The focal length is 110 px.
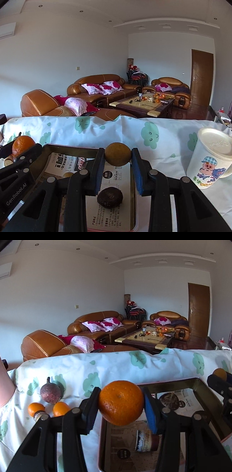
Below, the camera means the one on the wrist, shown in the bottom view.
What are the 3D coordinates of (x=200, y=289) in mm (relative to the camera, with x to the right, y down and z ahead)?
(3085, -2558, 2538)

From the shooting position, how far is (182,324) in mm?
2868

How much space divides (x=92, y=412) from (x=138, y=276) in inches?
193.54

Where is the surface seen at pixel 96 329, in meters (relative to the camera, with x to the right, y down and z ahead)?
(-0.415, -0.554, 2.248)

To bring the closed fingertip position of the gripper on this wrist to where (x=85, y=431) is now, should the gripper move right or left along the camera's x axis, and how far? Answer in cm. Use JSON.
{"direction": "left", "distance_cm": 2.8}

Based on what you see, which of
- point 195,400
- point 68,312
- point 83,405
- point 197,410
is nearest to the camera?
point 83,405

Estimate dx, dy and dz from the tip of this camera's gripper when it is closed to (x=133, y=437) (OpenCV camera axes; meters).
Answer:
(0.020, 0.086, 0.007)

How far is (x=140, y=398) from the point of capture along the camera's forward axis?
0.311 feet

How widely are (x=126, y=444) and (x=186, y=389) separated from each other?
0.571ft

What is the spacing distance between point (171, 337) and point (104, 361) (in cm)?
182.1

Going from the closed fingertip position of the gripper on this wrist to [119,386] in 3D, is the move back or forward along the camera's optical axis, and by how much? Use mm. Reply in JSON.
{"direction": "back", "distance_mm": 28}

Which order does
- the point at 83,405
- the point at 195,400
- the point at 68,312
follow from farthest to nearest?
1. the point at 68,312
2. the point at 195,400
3. the point at 83,405

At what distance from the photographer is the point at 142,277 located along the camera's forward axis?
11.491ft

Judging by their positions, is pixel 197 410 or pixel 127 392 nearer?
pixel 127 392

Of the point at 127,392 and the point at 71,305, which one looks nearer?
the point at 127,392

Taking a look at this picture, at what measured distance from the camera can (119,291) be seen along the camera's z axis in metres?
3.822

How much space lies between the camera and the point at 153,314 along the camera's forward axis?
3.634 meters

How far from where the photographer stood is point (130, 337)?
180.3cm

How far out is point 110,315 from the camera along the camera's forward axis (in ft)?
10.621

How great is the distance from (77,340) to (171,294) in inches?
152.80

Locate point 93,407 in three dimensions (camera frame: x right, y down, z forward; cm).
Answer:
(-2.0, 4.4, 8.5)

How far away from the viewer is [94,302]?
9.789ft

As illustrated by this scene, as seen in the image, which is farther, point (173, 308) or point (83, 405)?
point (173, 308)

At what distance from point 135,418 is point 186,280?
4701mm

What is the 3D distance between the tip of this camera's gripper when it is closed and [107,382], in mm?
116

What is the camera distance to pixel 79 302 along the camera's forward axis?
8.347ft

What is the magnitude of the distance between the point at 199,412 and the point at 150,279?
4.703 meters
